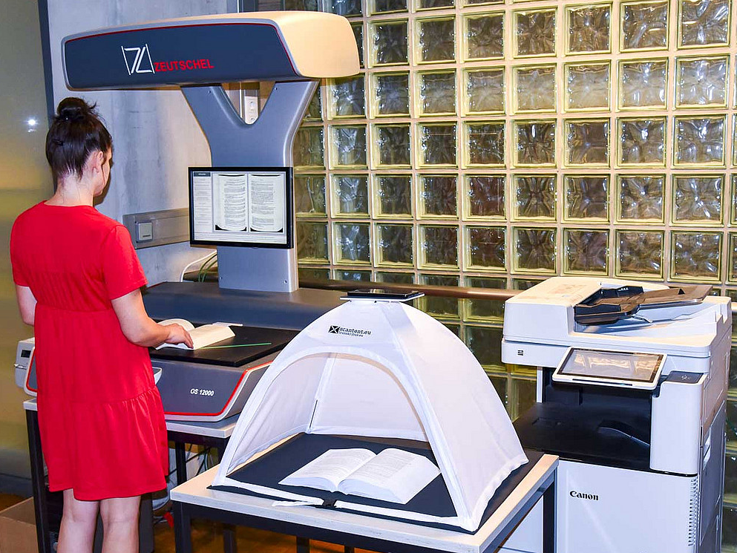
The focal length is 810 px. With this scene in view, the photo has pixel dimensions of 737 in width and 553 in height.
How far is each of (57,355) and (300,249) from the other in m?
1.73

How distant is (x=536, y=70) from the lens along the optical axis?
3.16 metres

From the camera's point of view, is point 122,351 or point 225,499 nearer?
point 225,499

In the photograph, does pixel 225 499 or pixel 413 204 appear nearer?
pixel 225 499

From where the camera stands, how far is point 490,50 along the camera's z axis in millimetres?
3221

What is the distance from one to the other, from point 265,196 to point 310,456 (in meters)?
1.15

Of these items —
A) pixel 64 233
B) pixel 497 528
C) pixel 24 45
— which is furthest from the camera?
pixel 24 45

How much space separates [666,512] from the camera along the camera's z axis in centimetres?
179

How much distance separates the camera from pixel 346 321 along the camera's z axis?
5.01 feet

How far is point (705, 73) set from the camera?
2.89 metres

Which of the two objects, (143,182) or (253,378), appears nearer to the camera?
(253,378)

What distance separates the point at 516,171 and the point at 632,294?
1161 millimetres

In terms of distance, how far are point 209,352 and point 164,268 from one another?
1.10 m

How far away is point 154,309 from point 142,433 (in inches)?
31.6

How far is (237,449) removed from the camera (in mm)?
1607

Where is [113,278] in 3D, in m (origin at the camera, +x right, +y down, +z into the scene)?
(-0.62, 0.01, 1.96)

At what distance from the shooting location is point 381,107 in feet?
11.4

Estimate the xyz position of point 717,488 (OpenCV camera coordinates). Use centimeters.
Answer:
(96, 58, 222)

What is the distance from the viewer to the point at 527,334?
2.01 m

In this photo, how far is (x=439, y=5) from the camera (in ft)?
10.7

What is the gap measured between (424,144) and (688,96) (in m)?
1.04

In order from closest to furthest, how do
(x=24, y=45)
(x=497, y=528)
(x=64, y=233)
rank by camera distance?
(x=497, y=528)
(x=64, y=233)
(x=24, y=45)

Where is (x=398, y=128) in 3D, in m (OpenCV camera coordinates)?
(0.13, -0.63, 3.45)
